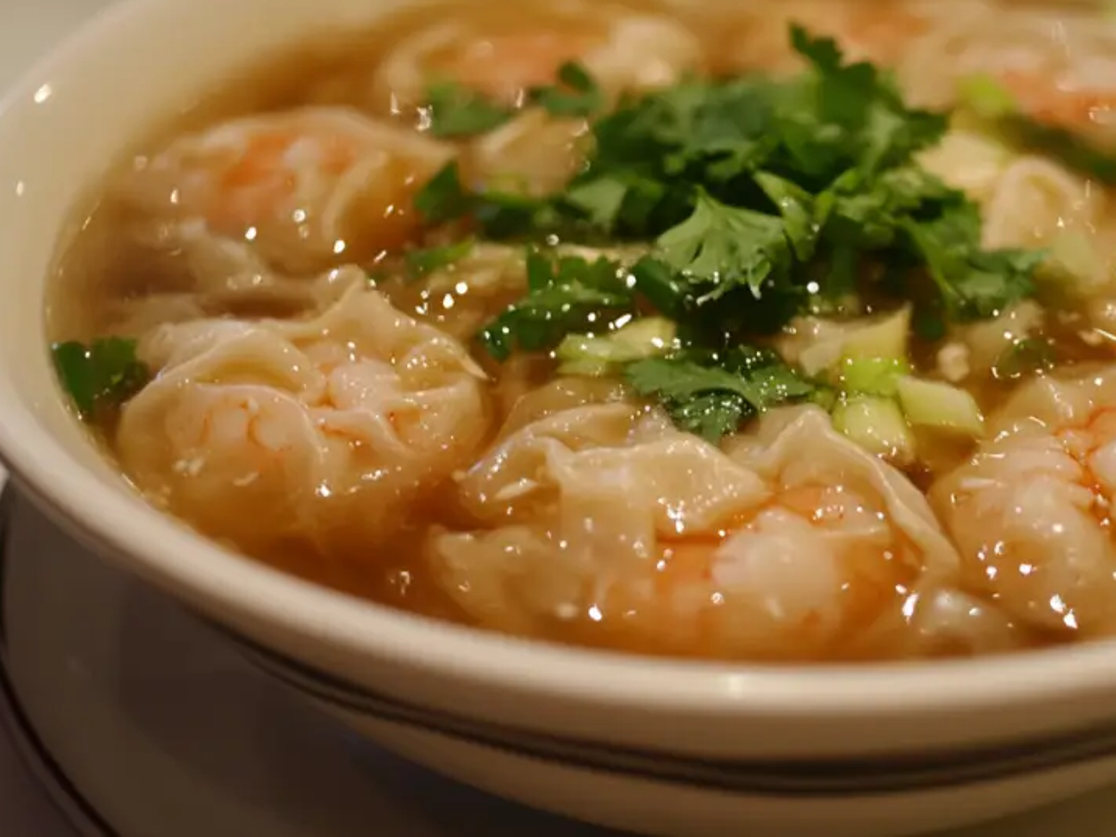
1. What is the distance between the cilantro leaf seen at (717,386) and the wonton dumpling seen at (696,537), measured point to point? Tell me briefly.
I'd say 24 millimeters.
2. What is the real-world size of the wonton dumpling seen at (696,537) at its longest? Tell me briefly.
Maybe 56 millimeters.
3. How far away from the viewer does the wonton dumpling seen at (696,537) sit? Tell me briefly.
Around 194 millimeters.
